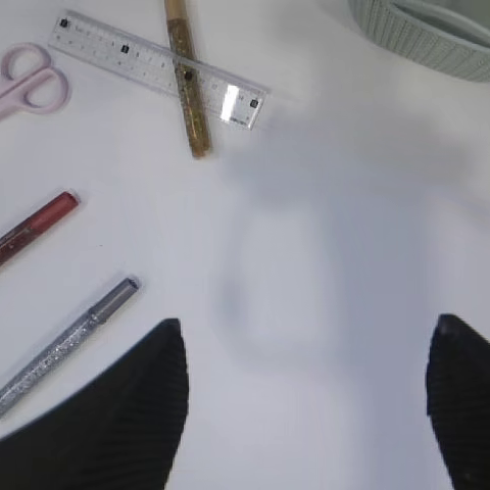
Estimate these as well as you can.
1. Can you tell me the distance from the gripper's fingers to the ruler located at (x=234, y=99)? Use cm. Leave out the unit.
26.1
